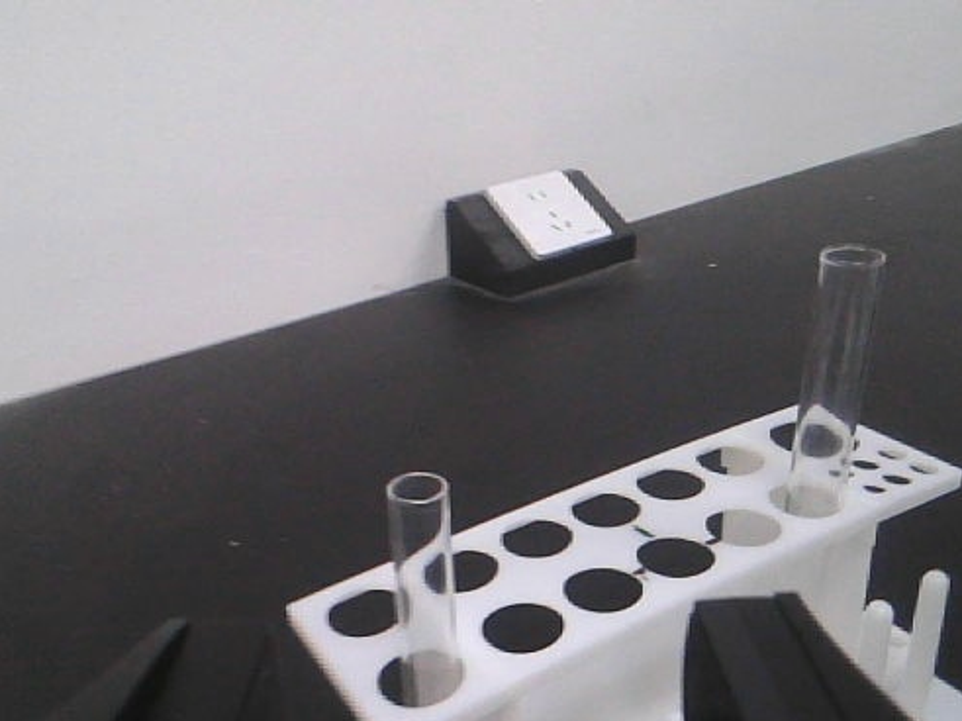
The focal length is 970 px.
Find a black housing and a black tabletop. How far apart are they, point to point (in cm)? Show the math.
Black housing: at (518, 269), depth: about 78.6 cm
Black tabletop: at (167, 488), depth: about 54.9 cm
Offset across the image: about 26.5 cm
Depth offset = 78.6 - 54.9 = 23.7 cm
Distance = sqrt(offset across the image^2 + depth offset^2) = sqrt(26.5^2 + 23.7^2) = 35.6 cm
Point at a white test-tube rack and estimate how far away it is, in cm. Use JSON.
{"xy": [559, 678], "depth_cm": 26.3}
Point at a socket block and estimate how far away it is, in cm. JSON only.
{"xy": [539, 224], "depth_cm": 81.7}
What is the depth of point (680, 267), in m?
0.83
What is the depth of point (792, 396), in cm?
60.4
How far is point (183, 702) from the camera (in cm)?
9.9
